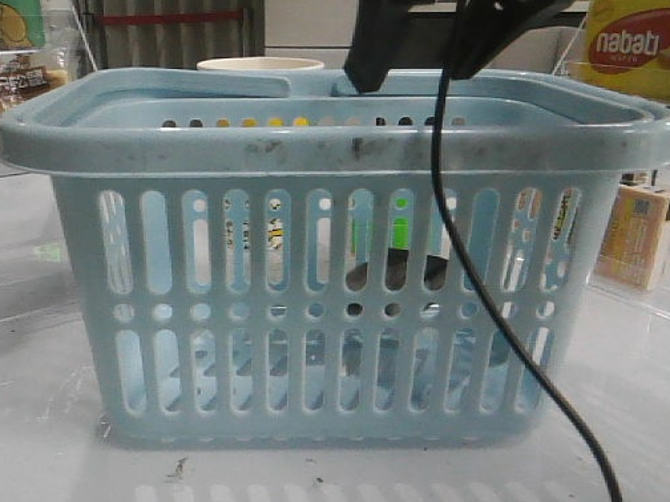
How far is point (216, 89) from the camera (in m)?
0.474
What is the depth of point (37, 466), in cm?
35.8
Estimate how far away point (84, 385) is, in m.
0.431
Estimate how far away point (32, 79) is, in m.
0.564
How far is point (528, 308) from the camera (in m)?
0.327
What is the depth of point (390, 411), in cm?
35.3
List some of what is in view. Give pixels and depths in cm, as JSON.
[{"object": "yellow paper popcorn cup", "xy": [229, 65], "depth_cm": 66.7}, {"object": "yellow Nabati wafer box", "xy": [653, 44], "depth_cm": 58.4}, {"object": "green yellow cartoon snack bag", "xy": [1, 12], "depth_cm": 58.5}, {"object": "small yellow snack box", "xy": [632, 242], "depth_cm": 53.9}]
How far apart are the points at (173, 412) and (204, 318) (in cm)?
6.2
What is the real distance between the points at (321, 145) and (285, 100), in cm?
22.0
